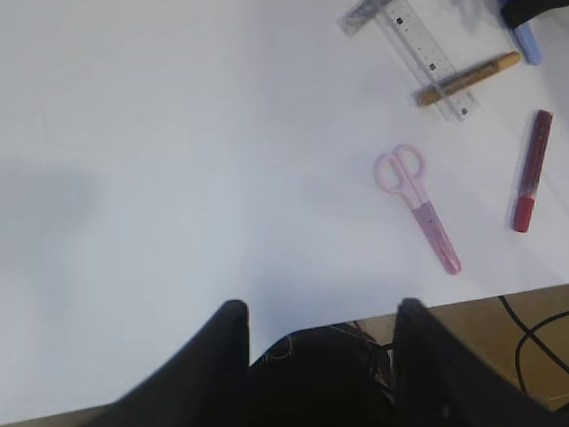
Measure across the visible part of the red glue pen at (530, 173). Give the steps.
Actual span: about 12.9 cm
Opposite edges: (519, 231), (544, 110)
Span in pixels = sqrt((544 - 519)^2 + (231 - 110)^2) = 124 px
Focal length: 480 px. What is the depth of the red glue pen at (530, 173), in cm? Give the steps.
Depth = focal length * actual span / span in pixels = 480 * 12.9 / 124 = 49.9 cm
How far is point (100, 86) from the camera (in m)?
0.35
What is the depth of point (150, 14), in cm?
36.6
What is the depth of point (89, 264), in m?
0.33
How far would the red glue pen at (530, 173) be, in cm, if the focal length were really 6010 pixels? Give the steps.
Depth = focal length * actual span / span in pixels = 6010 * 12.9 / 124 = 625.2 cm
